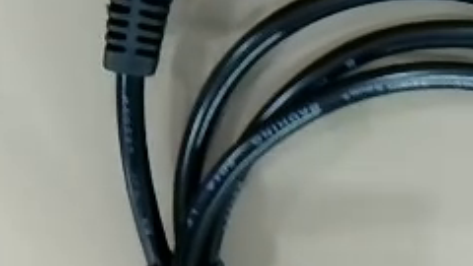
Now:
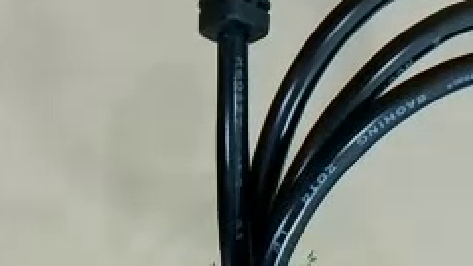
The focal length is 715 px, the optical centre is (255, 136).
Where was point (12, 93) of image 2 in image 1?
out of view
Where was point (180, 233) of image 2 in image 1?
out of view
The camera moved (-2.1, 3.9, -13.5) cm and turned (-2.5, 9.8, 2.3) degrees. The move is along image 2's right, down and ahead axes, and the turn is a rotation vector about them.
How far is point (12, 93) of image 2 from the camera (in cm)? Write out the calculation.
Match in image 1: out of view, so can't triangulate
Depth by eye ≈ 31.0 cm
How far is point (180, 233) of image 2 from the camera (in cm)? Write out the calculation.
Match in image 1: out of view, so can't triangulate
Depth by eye ≈ 34.2 cm
